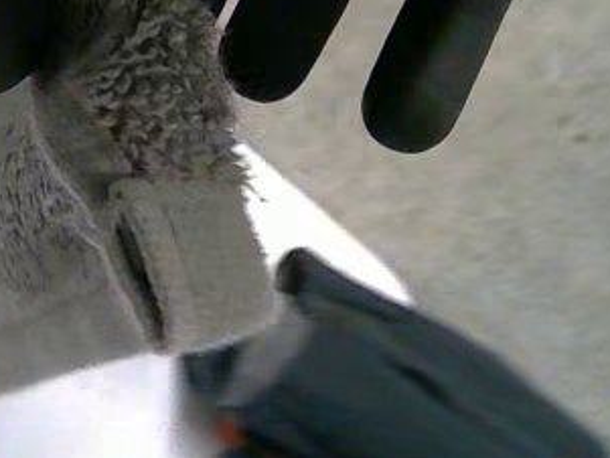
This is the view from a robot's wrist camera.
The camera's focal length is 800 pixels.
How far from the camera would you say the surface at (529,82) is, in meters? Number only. 0.715
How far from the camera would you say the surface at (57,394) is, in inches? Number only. 15.3
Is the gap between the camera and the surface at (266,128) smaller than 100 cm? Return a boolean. True
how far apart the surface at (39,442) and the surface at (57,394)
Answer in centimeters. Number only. 3.0
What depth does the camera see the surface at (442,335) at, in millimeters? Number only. 487
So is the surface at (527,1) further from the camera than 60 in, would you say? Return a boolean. False
